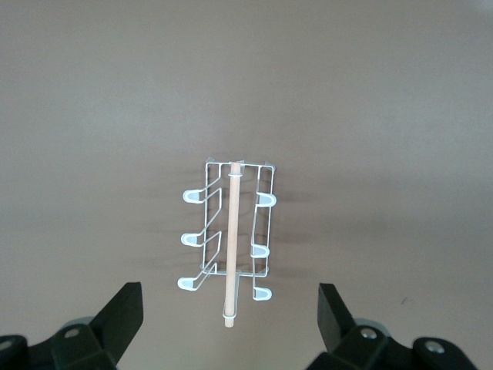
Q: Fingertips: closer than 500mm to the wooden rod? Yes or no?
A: yes
